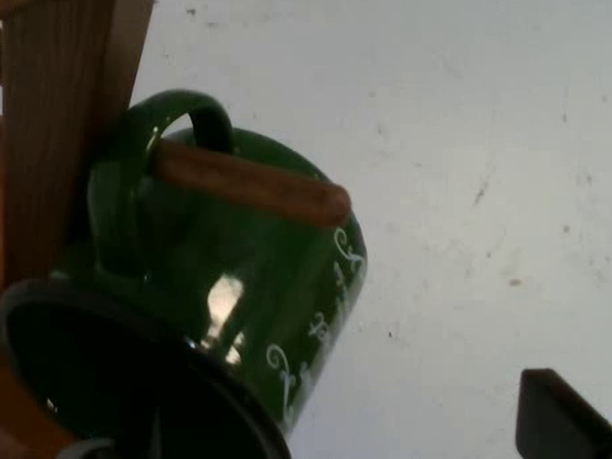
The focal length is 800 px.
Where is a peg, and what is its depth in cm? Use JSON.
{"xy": [247, 186], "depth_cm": 17.0}
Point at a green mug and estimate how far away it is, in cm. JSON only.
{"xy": [214, 284], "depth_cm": 19.3}
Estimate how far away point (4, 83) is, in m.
0.172
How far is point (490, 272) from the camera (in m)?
0.373
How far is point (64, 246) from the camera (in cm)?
22.0
